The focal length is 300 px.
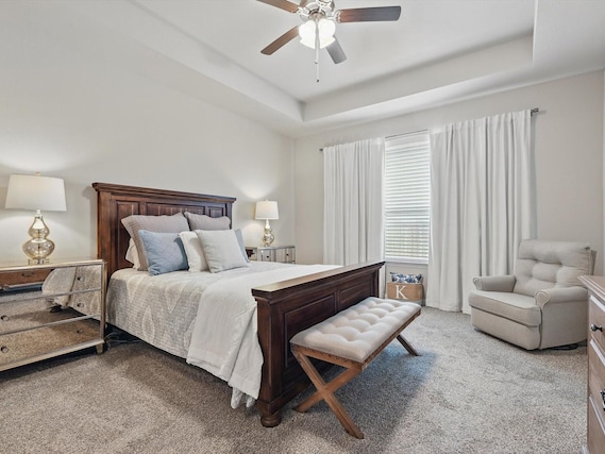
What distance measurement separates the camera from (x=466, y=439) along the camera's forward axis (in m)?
1.49

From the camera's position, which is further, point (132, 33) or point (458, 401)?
point (132, 33)

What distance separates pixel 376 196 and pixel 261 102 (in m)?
2.08

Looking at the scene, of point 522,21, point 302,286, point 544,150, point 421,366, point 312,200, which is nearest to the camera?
point 302,286

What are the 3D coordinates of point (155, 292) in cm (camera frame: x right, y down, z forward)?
(-112, 51, 232)

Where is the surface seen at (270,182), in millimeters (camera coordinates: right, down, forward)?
(-519, -733, 4935)

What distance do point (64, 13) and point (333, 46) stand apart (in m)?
2.11

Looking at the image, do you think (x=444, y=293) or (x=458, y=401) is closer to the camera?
(x=458, y=401)

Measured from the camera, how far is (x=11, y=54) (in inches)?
95.9

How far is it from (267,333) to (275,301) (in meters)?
0.18

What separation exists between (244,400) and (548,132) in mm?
3960

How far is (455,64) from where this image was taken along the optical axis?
3339mm

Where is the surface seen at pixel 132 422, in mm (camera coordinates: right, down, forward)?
(-920, 1059, 1637)

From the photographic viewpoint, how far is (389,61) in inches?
133

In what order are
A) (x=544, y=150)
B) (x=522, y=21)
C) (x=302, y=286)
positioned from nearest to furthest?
1. (x=302, y=286)
2. (x=522, y=21)
3. (x=544, y=150)

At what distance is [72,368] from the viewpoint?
2261mm

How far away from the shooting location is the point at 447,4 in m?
2.53

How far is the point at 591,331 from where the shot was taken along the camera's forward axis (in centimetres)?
120

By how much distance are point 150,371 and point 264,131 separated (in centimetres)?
371

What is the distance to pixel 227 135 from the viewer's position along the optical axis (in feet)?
13.8

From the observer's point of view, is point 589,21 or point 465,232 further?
point 465,232

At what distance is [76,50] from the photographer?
278cm

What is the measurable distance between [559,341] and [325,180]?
3.44 meters
